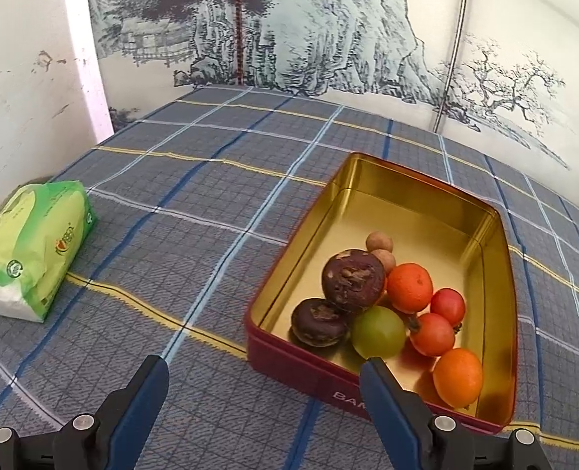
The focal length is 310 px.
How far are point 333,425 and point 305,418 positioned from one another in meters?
0.02

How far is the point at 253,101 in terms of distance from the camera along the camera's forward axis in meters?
0.57

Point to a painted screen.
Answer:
[311, 16]

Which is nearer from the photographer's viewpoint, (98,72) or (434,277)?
(434,277)

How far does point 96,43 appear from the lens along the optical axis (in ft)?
2.22

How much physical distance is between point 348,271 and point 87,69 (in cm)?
106.7

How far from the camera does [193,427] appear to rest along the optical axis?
15.2cm

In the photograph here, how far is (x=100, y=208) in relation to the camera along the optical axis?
297 millimetres

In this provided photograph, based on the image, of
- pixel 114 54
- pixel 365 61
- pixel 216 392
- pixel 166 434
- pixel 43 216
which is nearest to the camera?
pixel 166 434

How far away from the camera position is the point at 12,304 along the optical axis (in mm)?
165

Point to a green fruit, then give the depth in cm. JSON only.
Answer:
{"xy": [377, 331], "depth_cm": 17.9}

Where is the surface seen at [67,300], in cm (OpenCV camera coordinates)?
(-18.7, 5.0, 20.5)

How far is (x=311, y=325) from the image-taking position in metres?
0.19

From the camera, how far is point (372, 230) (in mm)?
298

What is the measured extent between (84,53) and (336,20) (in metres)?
0.78

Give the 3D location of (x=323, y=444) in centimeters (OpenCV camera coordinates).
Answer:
(2.3, 12.4, 15.2)

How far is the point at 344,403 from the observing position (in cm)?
16.3

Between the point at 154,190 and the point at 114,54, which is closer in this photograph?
the point at 154,190

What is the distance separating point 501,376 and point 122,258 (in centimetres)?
31.8
